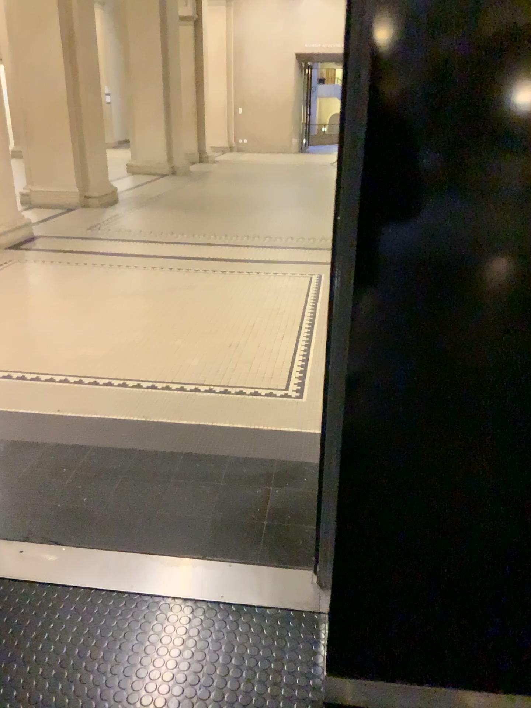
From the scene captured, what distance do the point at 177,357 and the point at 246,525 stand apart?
1581 millimetres

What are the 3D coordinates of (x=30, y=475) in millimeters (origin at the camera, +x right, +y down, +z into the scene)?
(-931, 515, 2342)

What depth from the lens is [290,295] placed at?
457 cm

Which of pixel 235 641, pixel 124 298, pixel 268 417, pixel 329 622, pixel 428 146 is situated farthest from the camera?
pixel 124 298

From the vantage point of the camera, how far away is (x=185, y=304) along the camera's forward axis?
4383 millimetres

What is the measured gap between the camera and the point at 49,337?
12.3 feet

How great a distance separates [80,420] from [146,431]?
336 mm

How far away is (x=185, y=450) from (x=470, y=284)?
1.74m

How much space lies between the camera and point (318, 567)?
1.81 meters

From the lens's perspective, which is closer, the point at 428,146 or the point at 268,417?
the point at 428,146

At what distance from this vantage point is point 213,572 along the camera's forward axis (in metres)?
1.86

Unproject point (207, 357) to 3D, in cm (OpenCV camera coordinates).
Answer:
(-34, 6, 348)

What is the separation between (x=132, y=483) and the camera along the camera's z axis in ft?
7.54

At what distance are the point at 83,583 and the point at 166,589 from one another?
10.3 inches

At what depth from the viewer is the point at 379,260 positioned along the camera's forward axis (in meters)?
1.07

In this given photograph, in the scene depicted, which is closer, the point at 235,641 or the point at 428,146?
the point at 428,146

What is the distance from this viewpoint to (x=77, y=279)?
4.96m

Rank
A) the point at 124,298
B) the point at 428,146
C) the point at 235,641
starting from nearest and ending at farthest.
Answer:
the point at 428,146
the point at 235,641
the point at 124,298

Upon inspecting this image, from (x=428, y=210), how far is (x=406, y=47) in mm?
258

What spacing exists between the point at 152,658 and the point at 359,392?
39.7 inches

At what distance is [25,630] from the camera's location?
1.67 m

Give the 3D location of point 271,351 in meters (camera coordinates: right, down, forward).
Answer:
(0.04, 0.03, 3.56)
